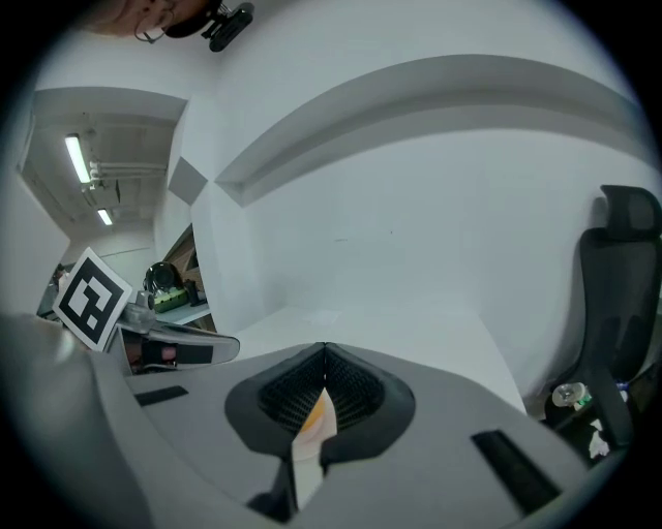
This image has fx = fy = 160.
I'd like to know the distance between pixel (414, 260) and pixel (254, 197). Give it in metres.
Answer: 0.775 m
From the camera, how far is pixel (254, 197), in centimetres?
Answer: 72.3 cm
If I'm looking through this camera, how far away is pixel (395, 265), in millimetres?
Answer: 464 mm
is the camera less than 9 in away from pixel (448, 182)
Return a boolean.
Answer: False
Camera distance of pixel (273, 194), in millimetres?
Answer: 655 mm
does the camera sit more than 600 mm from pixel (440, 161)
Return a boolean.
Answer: False
